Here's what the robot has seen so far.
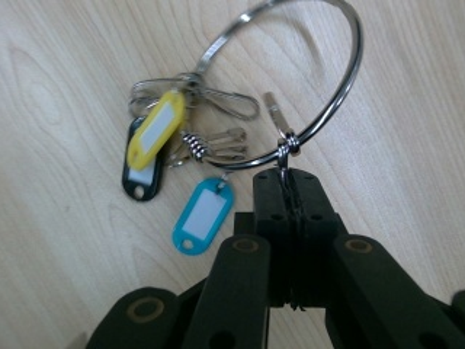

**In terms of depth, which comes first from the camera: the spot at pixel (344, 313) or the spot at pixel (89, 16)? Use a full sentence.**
The nearer to the camera, of the spot at pixel (344, 313) and the spot at pixel (89, 16), is the spot at pixel (344, 313).

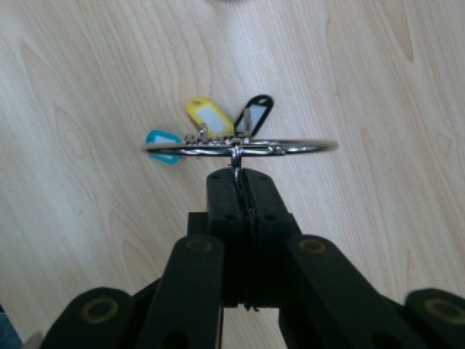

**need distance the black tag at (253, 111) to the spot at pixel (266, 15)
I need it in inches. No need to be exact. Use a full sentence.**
A straight line from the black tag at (253, 111) to the spot at pixel (266, 15) would be 3 inches long.

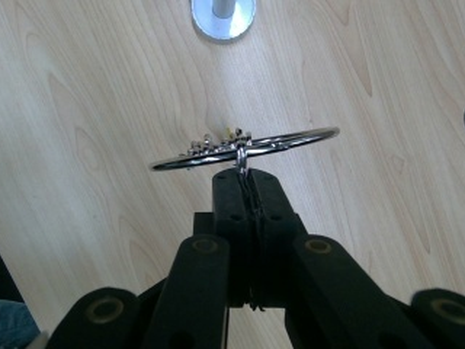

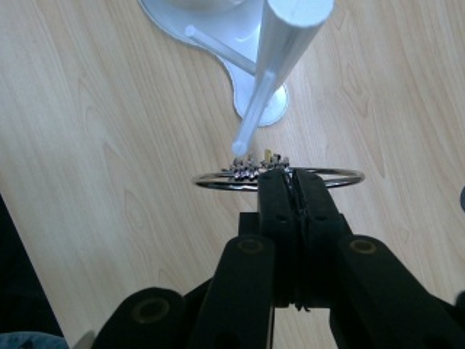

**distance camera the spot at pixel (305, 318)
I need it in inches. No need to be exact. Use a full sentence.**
The camera is separated from the spot at pixel (305, 318) by 15 inches.

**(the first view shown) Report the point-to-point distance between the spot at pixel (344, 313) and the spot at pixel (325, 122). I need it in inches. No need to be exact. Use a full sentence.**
The distance separating the spot at pixel (344, 313) and the spot at pixel (325, 122) is roughly 5 inches.

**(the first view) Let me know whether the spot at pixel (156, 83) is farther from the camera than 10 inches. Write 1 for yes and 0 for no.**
0

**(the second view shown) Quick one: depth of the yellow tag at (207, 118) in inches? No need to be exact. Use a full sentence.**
The distance between the lens and the yellow tag at (207, 118) is 10 inches.

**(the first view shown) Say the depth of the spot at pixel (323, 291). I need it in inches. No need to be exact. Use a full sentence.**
The spot at pixel (323, 291) appears at a camera distance of 3 inches.

